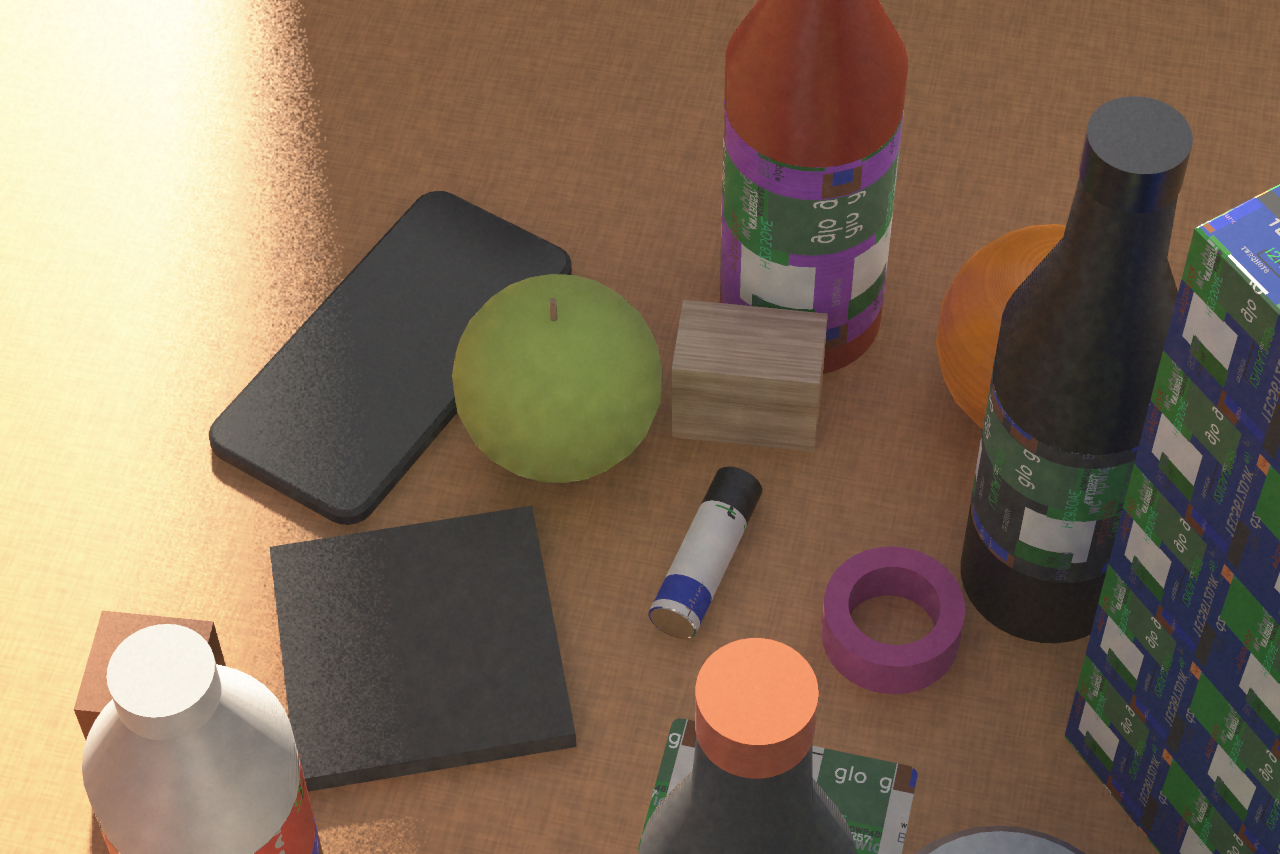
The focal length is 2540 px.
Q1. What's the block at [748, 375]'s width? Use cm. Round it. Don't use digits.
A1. Five centimetres.

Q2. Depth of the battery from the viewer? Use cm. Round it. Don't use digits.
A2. Ninety centimetres.

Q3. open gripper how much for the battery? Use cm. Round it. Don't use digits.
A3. Two centimetres.

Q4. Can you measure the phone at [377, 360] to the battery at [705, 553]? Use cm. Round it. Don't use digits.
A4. Fifteen centimetres.

